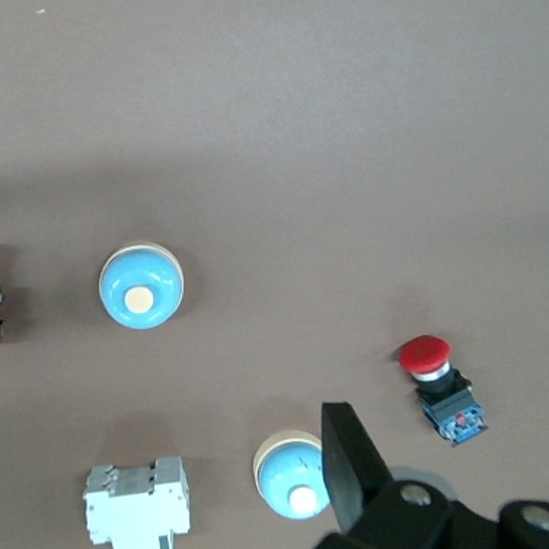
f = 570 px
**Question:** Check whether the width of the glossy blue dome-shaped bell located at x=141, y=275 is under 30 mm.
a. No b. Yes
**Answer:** a

